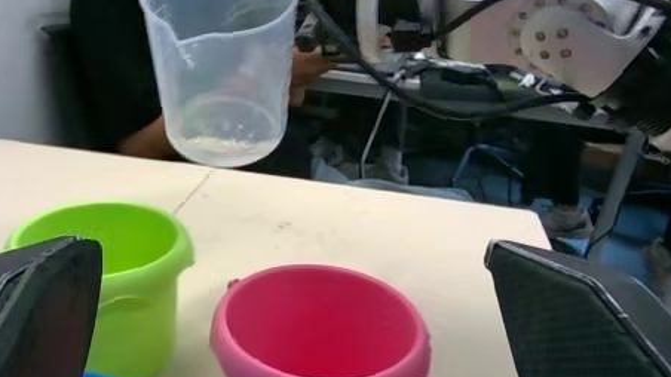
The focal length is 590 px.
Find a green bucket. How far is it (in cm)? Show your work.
Location: (147, 247)
Edge pixels: (73, 204), (171, 351)
Size in the image = √((171 - 73)² + (351 - 204)²) = 177 px
Actual size ≈ 13.4 cm
Depth = focal length × actual size / size in the image = 590 × 13.4 / 177 = 44.7 cm
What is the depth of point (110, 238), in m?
0.445
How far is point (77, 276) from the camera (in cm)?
8.7
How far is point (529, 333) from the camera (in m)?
0.088
